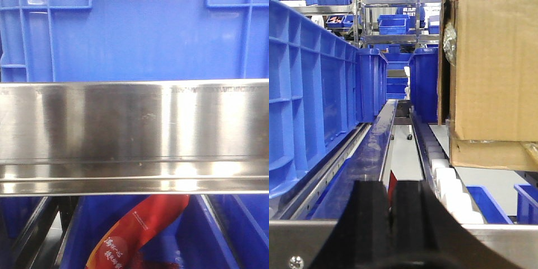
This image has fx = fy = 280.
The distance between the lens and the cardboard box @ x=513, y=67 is 0.302 m.
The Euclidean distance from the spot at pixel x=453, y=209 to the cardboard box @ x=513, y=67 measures 0.166 m.
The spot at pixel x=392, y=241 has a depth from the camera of 0.076 m.
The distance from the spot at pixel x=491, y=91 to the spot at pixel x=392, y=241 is 0.263 m.
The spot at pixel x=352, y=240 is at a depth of 0.074 m.
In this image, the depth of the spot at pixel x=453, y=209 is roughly 0.237 m.
